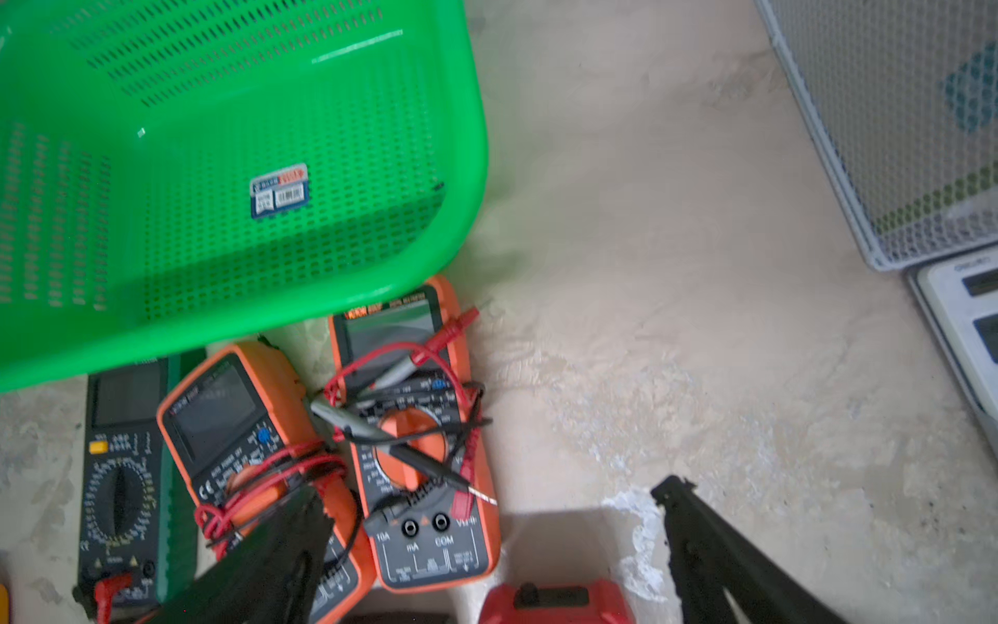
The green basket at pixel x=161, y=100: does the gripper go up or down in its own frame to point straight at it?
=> Up
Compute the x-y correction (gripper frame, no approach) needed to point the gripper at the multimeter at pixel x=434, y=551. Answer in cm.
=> Left 3.5 centimeters, down 12.3 centimeters
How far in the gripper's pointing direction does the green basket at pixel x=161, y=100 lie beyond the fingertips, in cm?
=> 29.8 centimeters
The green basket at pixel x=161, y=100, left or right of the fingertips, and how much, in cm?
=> Left 30.4 centimeters
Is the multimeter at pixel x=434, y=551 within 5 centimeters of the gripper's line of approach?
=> No
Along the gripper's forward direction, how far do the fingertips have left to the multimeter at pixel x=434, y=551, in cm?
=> 6.3 centimeters
